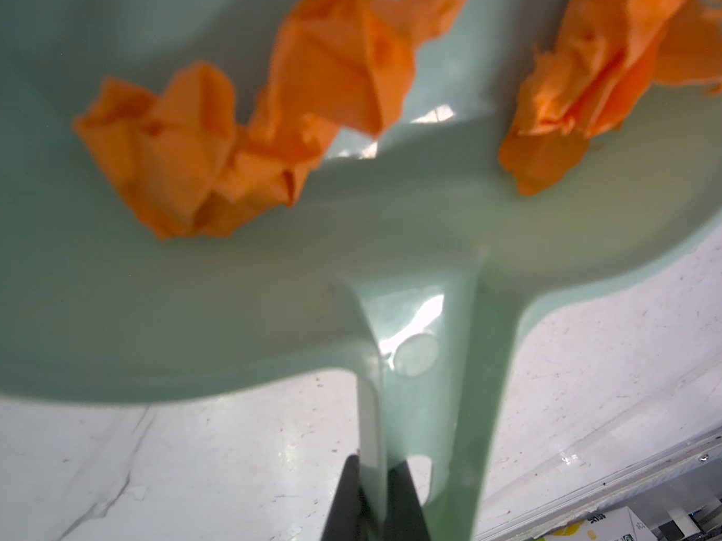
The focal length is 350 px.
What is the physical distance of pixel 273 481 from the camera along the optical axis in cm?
15.1

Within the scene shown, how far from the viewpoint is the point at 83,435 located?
10.6cm

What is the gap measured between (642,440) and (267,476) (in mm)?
280

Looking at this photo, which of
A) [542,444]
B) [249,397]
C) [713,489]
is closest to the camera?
[249,397]

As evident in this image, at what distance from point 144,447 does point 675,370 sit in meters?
0.257

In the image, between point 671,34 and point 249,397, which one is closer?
point 671,34

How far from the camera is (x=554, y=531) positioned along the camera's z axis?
376 mm

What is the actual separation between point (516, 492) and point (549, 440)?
0.254ft

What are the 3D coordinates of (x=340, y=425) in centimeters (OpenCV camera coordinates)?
(-0.8, 5.6, 13.7)

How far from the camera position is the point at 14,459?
10.5cm

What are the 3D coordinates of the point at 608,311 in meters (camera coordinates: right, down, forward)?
(0.098, 0.015, 0.135)

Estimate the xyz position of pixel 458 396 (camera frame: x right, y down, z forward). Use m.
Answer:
(0.021, 0.025, 0.074)

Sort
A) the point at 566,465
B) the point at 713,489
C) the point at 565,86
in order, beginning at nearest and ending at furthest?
the point at 565,86, the point at 566,465, the point at 713,489

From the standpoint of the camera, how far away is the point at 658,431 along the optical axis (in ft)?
0.827

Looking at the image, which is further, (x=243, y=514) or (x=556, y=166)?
(x=243, y=514)

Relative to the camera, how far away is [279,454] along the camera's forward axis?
13.9 cm

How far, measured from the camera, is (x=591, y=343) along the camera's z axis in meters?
0.147

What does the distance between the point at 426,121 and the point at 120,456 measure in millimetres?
131

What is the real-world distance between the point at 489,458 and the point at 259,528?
0.154m

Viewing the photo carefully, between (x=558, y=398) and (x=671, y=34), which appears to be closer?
(x=671, y=34)

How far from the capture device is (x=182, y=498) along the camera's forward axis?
14.2 centimetres

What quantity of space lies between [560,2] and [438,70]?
2.3 centimetres

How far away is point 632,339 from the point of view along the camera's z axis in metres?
0.153
